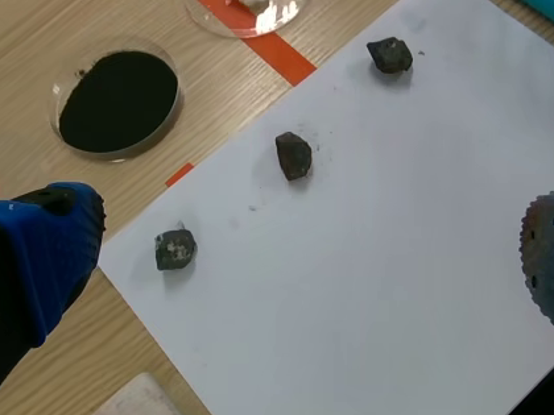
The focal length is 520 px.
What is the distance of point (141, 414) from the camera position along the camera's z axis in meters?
0.254

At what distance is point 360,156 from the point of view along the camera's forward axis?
31.0cm

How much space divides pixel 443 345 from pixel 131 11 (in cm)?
29.9

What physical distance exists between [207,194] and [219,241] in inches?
1.22

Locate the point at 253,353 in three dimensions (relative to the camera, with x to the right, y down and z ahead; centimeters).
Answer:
(-1.2, 7.7, 27.4)

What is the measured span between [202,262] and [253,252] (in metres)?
0.030

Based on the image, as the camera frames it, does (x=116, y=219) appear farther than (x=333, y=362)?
Yes

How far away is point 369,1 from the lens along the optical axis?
35.1cm

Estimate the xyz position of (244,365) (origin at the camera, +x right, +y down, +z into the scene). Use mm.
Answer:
(-17, 83, 273)

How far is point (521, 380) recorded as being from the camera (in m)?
0.261

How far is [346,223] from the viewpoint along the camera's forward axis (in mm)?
296

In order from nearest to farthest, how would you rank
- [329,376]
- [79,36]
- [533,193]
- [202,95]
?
[329,376], [533,193], [202,95], [79,36]

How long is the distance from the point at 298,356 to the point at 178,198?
11.5 centimetres

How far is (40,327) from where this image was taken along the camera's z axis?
0.312ft

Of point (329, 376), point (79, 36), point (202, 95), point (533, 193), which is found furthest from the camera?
point (79, 36)

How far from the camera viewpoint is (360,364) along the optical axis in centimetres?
26.9

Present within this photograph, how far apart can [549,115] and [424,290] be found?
0.433 feet

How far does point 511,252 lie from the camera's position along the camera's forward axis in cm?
28.4

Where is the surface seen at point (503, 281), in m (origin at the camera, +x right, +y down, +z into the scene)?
(0.119, 0.039, 0.279)

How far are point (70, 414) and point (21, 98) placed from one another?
210mm

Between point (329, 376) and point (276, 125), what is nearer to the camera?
point (329, 376)

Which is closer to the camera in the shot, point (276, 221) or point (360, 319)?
point (360, 319)

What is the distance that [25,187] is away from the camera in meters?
0.320
